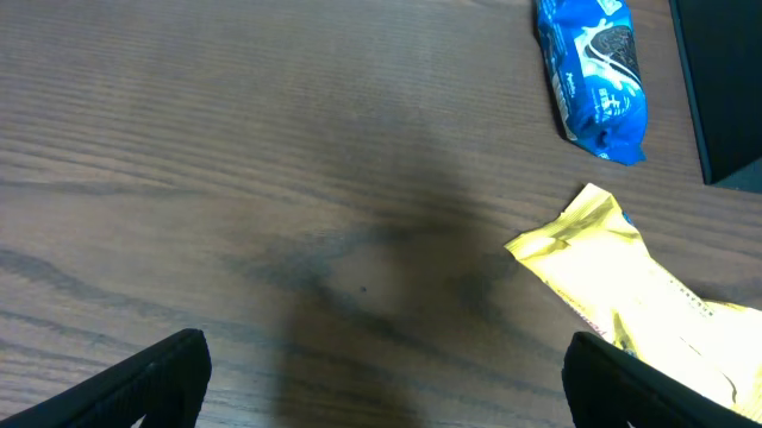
- wrist cam up-down from the tool axis to the blue Oreo pack at (586, 25): up: 7.3 cm
- distance from fingertips to the yellow packet at (688, 334): 15.3 cm
- the blue Oreo pack at (586, 25) left-right relation to gripper: right
